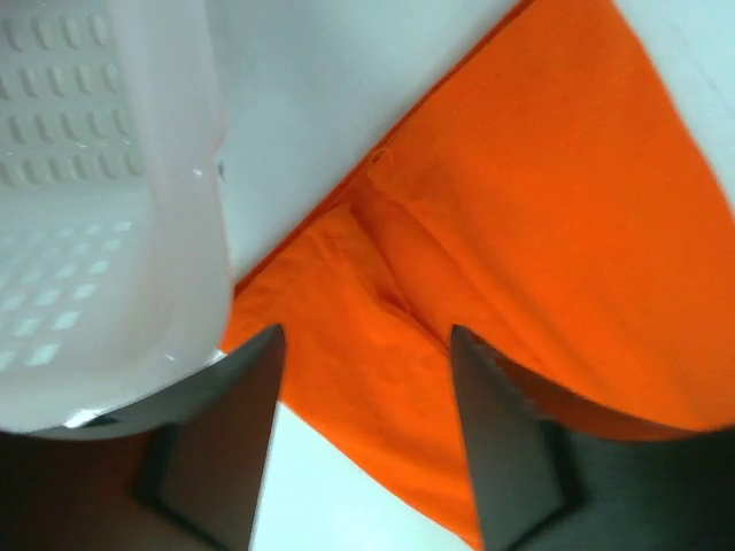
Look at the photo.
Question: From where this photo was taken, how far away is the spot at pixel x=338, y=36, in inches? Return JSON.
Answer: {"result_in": 7}

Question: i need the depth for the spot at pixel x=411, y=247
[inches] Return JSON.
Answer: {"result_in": 8}

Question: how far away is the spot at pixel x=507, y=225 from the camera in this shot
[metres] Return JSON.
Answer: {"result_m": 0.21}

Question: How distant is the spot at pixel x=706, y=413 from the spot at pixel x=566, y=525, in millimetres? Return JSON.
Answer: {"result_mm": 255}

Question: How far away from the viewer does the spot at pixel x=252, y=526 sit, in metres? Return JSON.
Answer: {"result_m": 0.11}

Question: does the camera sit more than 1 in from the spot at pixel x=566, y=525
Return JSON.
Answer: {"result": true}

